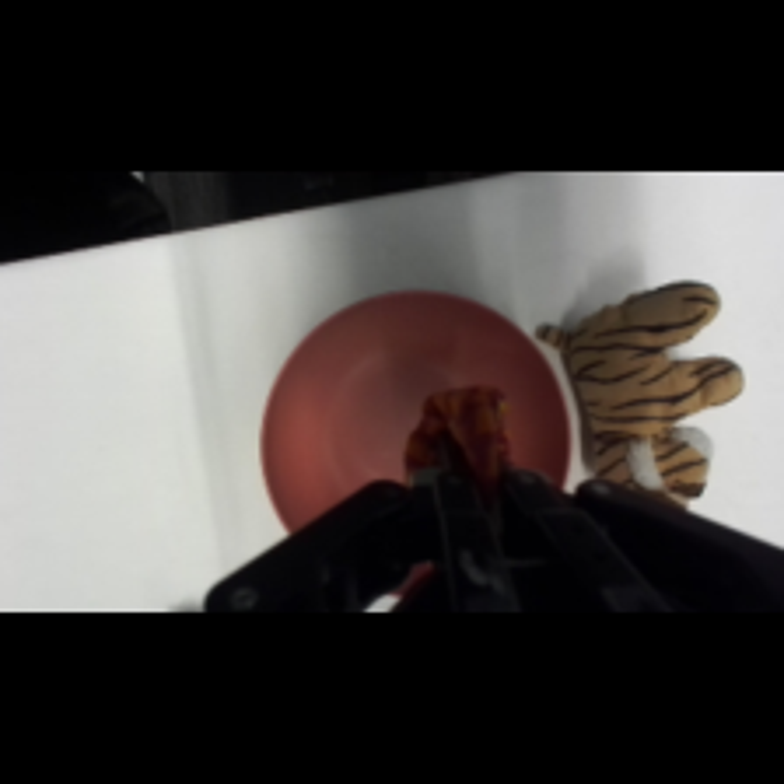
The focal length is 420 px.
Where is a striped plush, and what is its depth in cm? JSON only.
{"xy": [645, 383], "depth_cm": 23.9}
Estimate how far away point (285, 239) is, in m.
0.290
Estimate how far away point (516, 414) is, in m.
0.274
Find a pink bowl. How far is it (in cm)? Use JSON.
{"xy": [351, 439], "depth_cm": 29.3}
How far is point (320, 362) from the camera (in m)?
0.257
